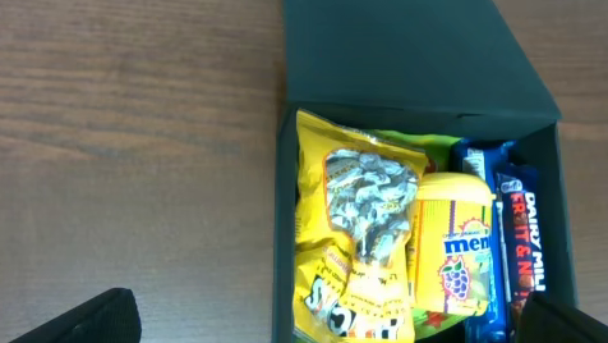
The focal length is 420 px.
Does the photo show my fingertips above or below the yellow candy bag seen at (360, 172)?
below
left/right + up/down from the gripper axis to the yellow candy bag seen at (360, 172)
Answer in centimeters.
2.3 centimeters right and 4.8 centimeters down
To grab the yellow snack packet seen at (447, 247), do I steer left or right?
right
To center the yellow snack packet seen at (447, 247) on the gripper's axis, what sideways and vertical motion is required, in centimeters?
8.0 centimeters right and 9.5 centimeters down
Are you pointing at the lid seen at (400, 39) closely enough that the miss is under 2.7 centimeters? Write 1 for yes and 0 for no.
0
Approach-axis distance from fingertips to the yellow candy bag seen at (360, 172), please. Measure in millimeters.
167 millimeters
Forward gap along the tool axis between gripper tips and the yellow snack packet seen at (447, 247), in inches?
5.9 inches
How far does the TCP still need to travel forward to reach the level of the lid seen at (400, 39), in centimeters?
25.9 centimeters
